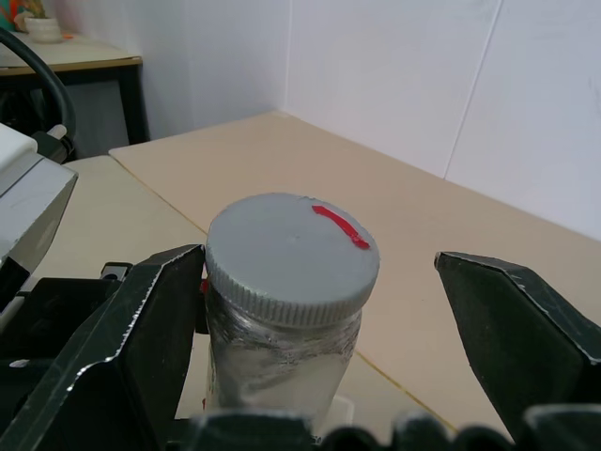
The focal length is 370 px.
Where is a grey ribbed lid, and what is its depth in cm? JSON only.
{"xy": [291, 259], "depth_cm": 8.3}
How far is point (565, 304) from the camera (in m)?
0.07
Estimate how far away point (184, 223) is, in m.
0.47
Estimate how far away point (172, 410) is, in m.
0.07
